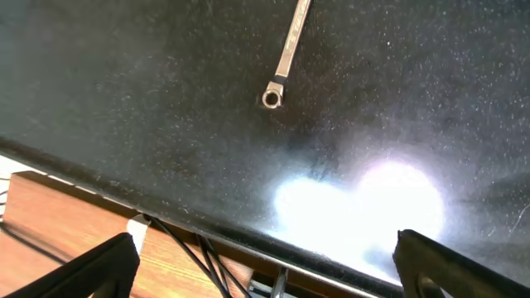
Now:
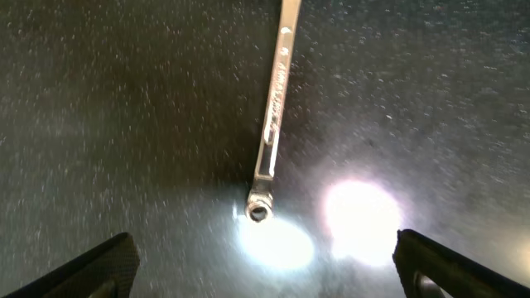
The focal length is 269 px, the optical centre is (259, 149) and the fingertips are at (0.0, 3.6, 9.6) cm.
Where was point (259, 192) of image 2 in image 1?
[275, 84]
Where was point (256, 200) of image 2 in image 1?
[271, 89]
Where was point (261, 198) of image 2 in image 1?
[275, 88]
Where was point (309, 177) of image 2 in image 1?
[316, 83]
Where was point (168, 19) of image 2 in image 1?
out of view
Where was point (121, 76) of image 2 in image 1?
out of view
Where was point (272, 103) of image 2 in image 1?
[296, 20]
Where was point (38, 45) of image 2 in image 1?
out of view
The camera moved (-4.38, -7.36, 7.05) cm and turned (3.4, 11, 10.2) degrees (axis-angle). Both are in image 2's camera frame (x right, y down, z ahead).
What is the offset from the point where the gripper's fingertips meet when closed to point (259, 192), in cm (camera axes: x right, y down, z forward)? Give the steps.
Match in image 1: (275, 84)
Lens distortion: small
Corrected for the turn = (275, 84) rotated by (-3.4, -11, -10.2) degrees = (213, 103)
Shift in y = 103 - 192 = -89 px
Pixels from centre = 103 - 149 = -46 px
Depth = (focal length * move down - pixels from centre * move ahead) / shift = (269 * (-7.36) - (-46) * 7.05) / (-89) = (-1979.84 - (-324.3)) / (-89) = -1655.54 / (-89) = 18.6 cm
Right of the camera = (x - centre x) * depth / focal length = (259 - 259) * 18.6 / 269 = 0.0 cm
Down from the camera = (y - centre y) * depth / focal length = (192 - 149) * 18.6 / 269 = 3.0 cm
Offset = (right, down, depth) - fingertips = (0.0, 3.0, 18.6) - (0.0, 3.6, 9.6) = (0.0, -0.6, 9.0) cm
If I closed now, would that point be between the fingertips? no
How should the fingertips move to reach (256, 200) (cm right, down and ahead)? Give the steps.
Match in image 1: (271, 89)
Lens distortion: small
Corrected for the turn = (271, 89) rotated by (-3.4, -11, -10.2) degrees = (210, 108)
Shift in y = 108 - 200 = -92 px
Pixels from centre = 108 - 149 = -41 px
Depth = (focal length * move down - pixels from centre * move ahead) / shift = (269 * (-7.36) - (-41) * 7.05) / (-92) = (-1979.84 - (-289.05)) / (-92) = -1690.79 / (-92) = 18.4 cm
Right of the camera = (x - centre x) * depth / focal length = (256 - 259) * 18.4 / 269 = -0.2 cm
Down from the camera = (y - centre y) * depth / focal length = (200 - 149) * 18.4 / 269 = 3.5 cm
Offset = (right, down, depth) - fingertips = (-0.2, 3.5, 18.4) - (0.0, 3.6, 9.6) = (-0.2, -0.1, 8.8) cm
If I closed now, would that point be between the fingertips? no
